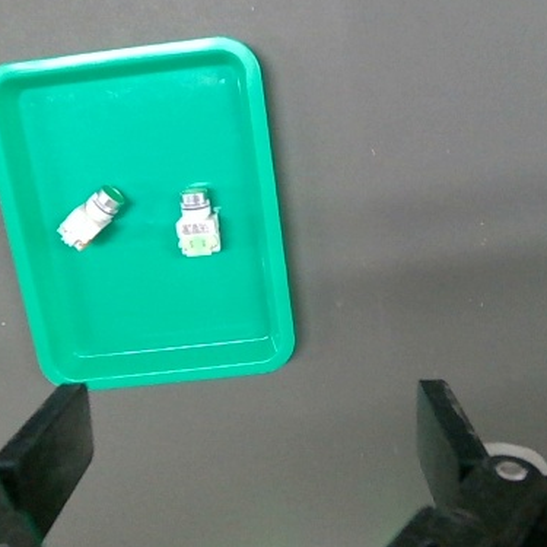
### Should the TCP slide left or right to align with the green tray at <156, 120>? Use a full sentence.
Measured against the claw, the green tray at <156, 120> lies left.

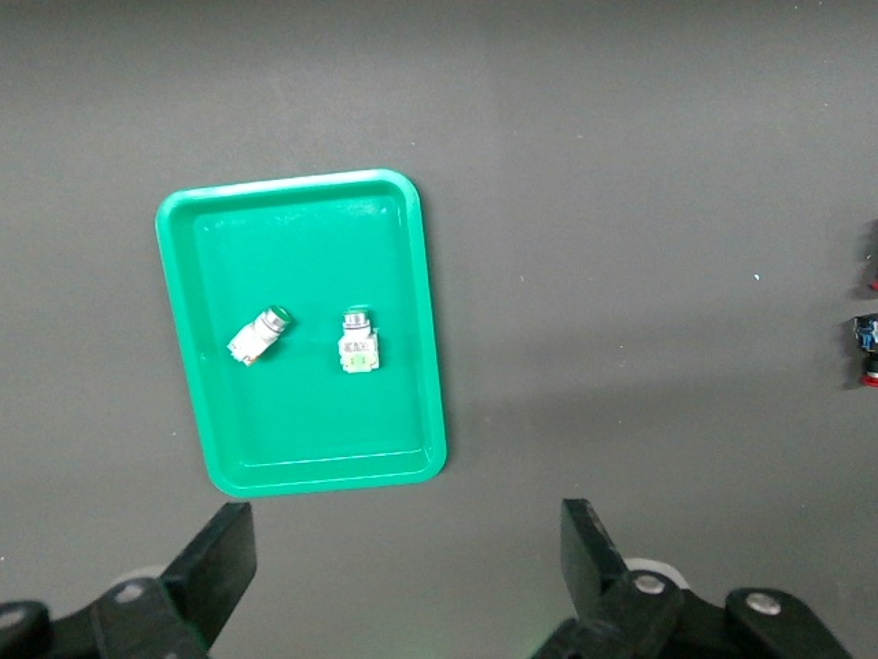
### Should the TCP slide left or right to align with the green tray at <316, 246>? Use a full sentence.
Measured against the claw, the green tray at <316, 246> lies left.

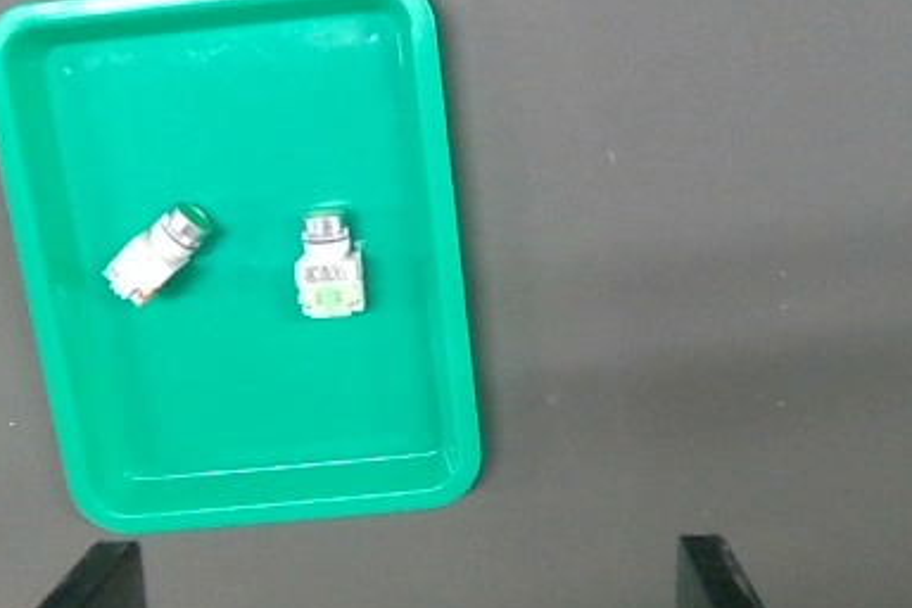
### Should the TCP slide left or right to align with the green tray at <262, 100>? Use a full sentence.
Measured against the claw, the green tray at <262, 100> lies left.

